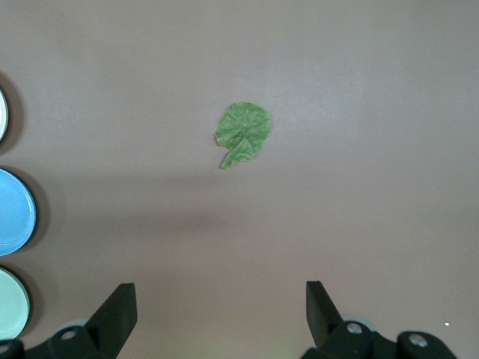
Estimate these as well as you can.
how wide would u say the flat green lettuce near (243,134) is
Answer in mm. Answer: The flat green lettuce near (243,134): about 99 millimetres.
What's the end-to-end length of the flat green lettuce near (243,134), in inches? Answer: Around 5.8 inches long.
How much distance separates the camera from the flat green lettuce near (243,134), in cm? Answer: Its depth is about 60.1 centimetres.
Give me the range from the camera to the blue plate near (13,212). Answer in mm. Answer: Roughly 627 millimetres.
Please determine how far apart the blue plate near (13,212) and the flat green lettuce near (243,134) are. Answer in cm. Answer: Just about 52.9 centimetres.
